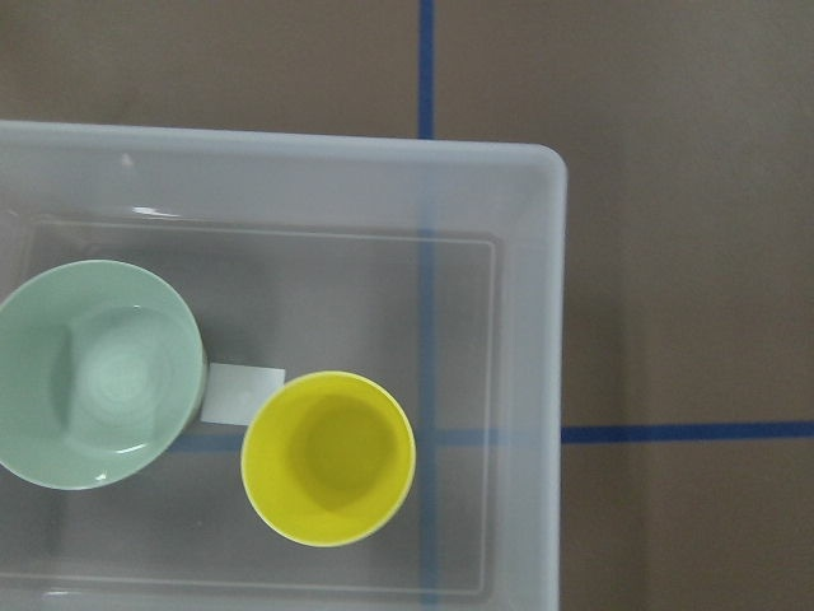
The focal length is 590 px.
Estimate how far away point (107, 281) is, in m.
0.341
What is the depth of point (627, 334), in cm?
37.5
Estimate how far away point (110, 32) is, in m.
0.388
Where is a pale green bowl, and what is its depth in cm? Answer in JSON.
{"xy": [103, 363], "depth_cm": 35.0}
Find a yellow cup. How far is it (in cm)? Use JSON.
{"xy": [328, 444], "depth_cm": 32.8}
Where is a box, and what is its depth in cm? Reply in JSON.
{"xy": [394, 261], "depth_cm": 37.5}
